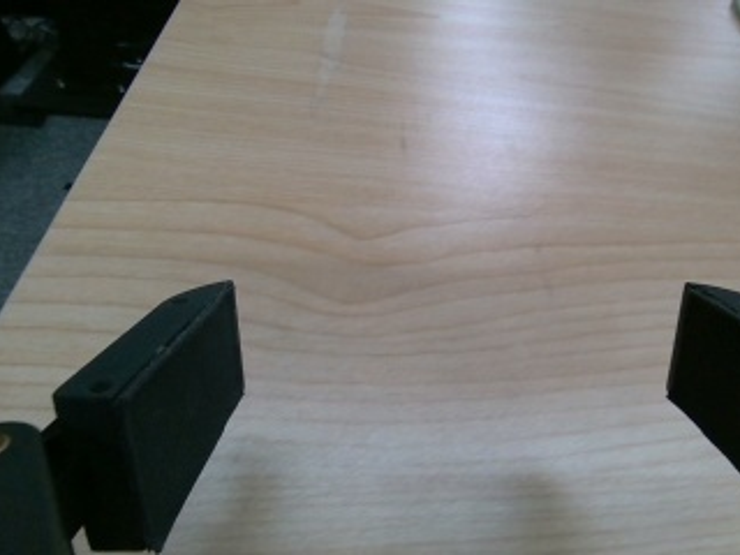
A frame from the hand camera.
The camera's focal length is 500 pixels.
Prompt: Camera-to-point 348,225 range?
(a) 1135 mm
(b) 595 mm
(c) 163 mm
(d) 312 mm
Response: (c) 163 mm

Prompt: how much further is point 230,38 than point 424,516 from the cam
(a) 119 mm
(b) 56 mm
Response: (a) 119 mm

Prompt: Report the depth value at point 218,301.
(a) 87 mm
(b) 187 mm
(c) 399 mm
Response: (a) 87 mm

